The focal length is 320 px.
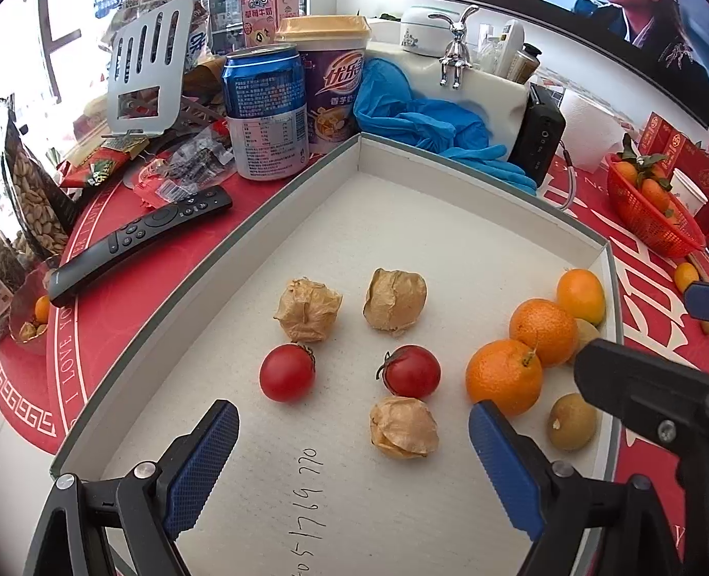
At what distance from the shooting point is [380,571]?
0.09 metres

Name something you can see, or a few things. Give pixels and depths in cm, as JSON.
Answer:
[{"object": "purple cup", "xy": [333, 85], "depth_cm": 22.2}, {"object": "shallow white tray", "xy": [387, 235], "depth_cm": 20.0}, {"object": "physalis", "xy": [403, 426], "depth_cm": 10.3}, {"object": "remote", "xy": [139, 240], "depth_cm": 17.8}, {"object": "blue can", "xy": [266, 116], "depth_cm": 19.5}]

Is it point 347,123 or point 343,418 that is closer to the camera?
point 343,418

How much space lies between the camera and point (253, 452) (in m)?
0.11

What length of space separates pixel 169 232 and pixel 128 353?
11.2cm

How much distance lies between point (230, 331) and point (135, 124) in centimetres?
24.9

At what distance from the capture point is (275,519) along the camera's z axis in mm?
97

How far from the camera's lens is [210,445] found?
0.08 m

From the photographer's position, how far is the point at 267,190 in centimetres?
23.7

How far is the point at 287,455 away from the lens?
0.12 meters

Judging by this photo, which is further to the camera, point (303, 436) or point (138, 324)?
point (138, 324)

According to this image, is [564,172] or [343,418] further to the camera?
[564,172]

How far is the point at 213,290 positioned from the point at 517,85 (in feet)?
0.91

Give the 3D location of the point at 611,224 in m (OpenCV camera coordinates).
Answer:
(0.274, -0.077, 0.253)

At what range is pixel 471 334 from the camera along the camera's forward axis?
156mm

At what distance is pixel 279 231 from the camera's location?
0.18 m

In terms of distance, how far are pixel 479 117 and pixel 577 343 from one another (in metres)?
0.21

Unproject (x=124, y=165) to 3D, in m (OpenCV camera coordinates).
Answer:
(-0.264, -0.150, 0.277)
